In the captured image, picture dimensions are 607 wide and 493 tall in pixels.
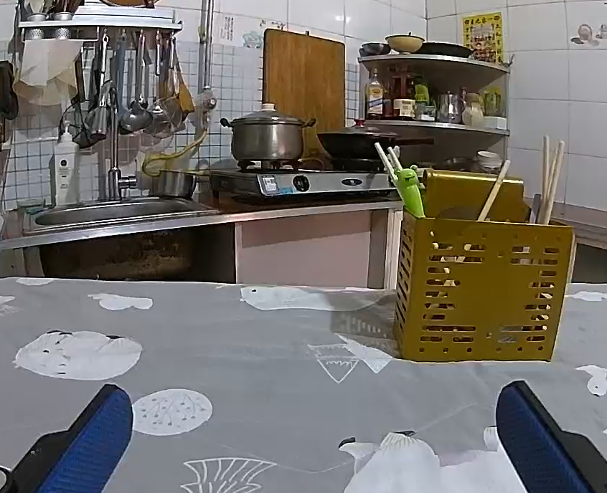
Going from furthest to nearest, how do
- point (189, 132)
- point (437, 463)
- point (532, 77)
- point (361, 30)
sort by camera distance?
point (361, 30)
point (532, 77)
point (189, 132)
point (437, 463)

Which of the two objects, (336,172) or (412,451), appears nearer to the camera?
(412,451)

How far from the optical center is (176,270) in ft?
3.89

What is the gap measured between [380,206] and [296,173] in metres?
0.32

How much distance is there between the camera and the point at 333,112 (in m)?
1.98

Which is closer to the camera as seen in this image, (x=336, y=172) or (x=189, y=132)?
(x=336, y=172)

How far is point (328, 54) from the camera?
1.90 meters

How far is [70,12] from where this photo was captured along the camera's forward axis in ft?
3.94

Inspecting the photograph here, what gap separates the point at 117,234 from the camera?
0.98 m

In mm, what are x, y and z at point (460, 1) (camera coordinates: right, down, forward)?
(854, -1359, 2061)

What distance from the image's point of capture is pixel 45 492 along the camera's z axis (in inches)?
2.45

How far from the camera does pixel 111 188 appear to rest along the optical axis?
55.64 inches

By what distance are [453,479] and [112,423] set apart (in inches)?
8.22

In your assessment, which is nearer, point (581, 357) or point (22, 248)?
point (581, 357)

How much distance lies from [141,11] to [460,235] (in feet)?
4.94

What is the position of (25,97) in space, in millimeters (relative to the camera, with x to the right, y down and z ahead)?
(-864, -473, 1129)

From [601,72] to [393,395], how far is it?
6.429 feet

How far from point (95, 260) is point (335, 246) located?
76.0 cm

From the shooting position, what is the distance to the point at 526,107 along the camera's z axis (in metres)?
1.88

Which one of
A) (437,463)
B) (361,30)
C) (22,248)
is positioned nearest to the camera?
(437,463)

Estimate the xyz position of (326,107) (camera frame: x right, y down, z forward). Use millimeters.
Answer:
(101, -635, 1950)

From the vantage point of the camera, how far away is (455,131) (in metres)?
2.06

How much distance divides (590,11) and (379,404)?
6.896ft
